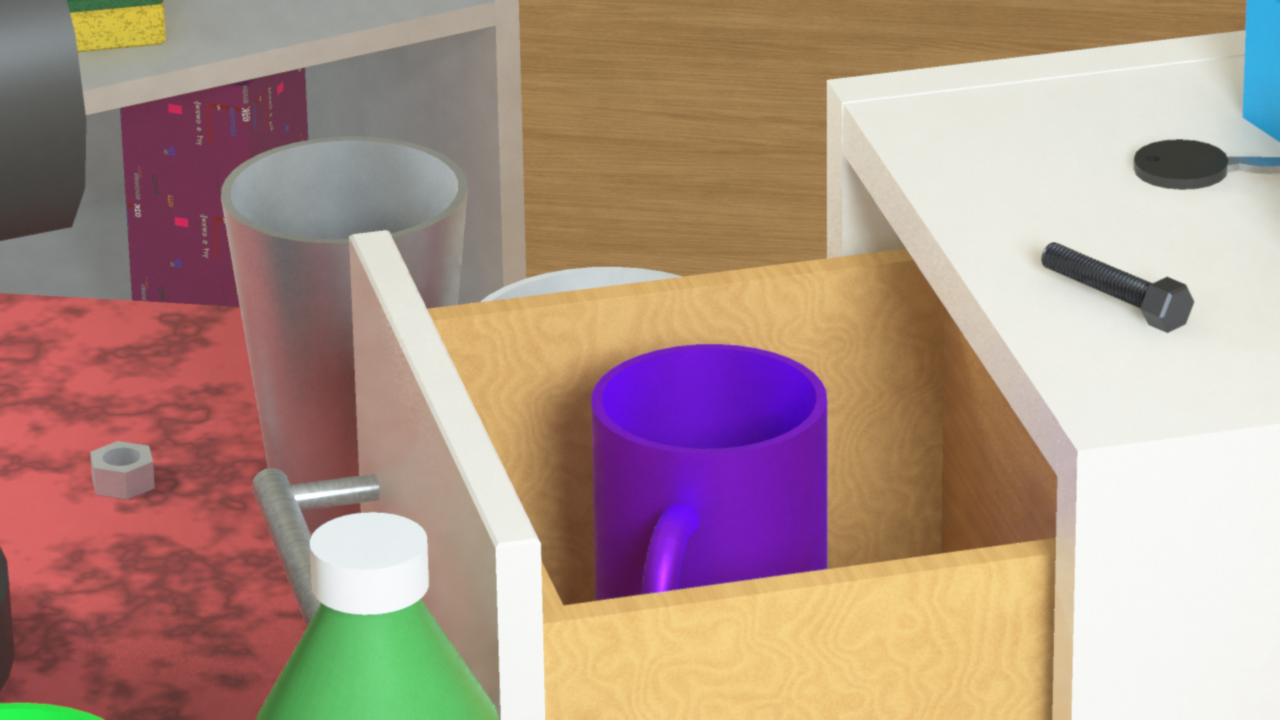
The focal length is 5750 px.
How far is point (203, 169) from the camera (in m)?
3.052
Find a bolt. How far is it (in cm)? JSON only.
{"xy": [1152, 299], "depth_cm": 157.1}
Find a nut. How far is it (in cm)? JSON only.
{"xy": [122, 470], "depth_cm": 186.3}
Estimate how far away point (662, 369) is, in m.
1.669
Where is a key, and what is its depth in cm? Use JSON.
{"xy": [1193, 164], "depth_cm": 166.1}
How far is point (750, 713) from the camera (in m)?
1.557
